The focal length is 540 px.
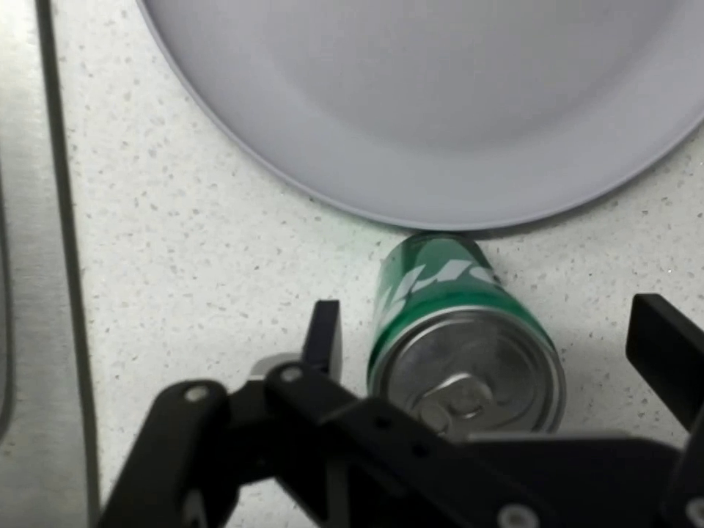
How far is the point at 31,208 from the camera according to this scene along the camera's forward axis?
24.5 cm

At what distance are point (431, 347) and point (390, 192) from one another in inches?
3.77

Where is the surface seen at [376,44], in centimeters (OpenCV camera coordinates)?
(1.0, -9.1, 22.4)

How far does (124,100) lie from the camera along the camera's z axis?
0.238 meters

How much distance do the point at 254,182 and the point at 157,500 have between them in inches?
6.86

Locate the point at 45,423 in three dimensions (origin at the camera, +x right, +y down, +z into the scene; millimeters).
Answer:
(-147, 77, 267)

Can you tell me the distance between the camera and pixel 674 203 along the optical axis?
0.233 meters

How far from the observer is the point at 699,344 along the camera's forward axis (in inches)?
4.85

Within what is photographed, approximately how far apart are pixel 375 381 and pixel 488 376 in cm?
3.3

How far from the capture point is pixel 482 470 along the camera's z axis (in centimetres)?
7.8

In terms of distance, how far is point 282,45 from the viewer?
22.5 cm

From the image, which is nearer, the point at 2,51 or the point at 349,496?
the point at 349,496

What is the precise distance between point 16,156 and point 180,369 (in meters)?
0.118

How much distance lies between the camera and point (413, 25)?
22.1 centimetres

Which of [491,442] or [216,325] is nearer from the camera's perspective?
[491,442]

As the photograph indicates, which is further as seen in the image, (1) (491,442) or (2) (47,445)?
(2) (47,445)

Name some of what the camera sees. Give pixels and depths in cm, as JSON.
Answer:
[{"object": "can", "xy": [457, 293], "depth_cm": 16.0}]

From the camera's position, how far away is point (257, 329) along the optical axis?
0.257 metres
